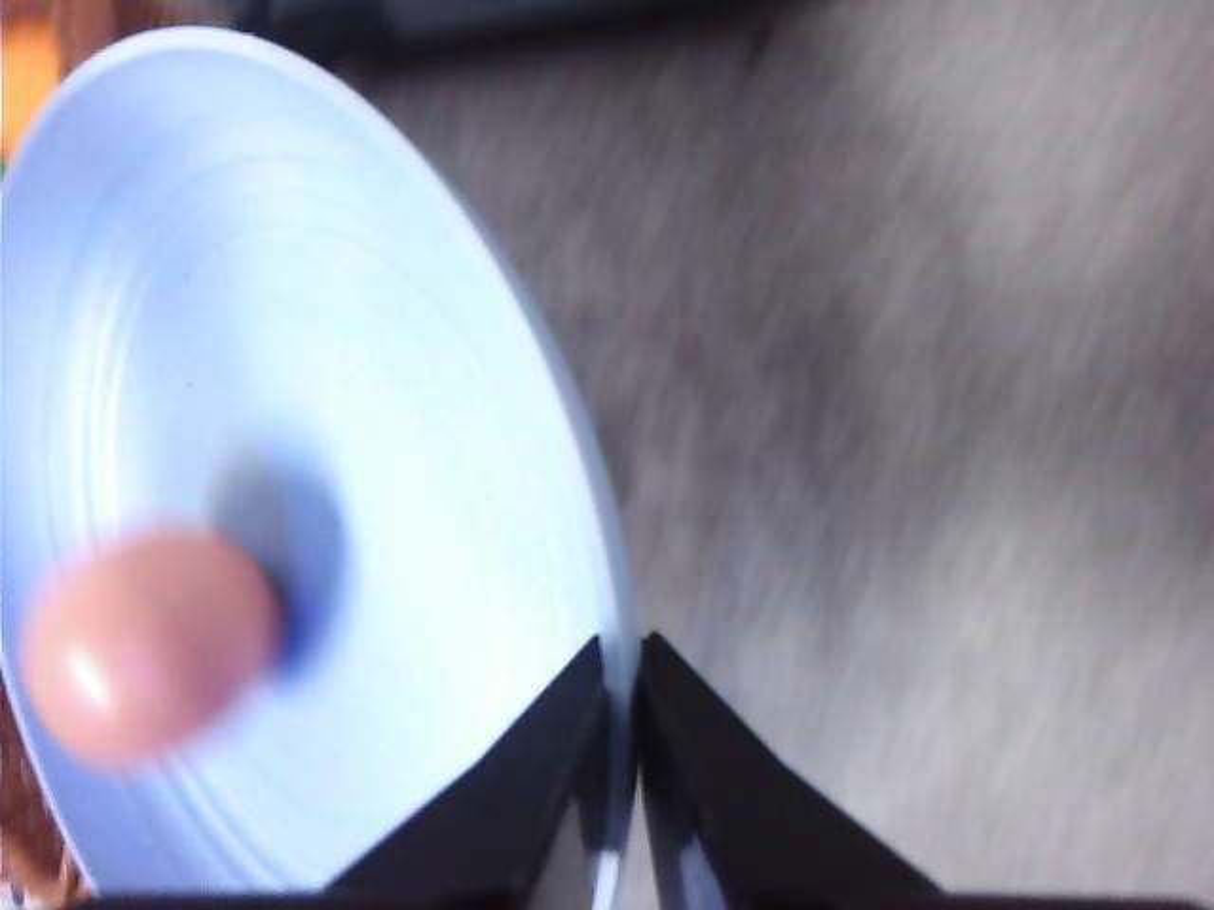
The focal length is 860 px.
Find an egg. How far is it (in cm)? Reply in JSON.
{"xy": [145, 639], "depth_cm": 16.0}
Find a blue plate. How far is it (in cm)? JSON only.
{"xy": [272, 340], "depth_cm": 17.1}
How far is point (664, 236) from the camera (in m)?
0.190
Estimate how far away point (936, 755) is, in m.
0.161
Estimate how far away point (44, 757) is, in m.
0.196
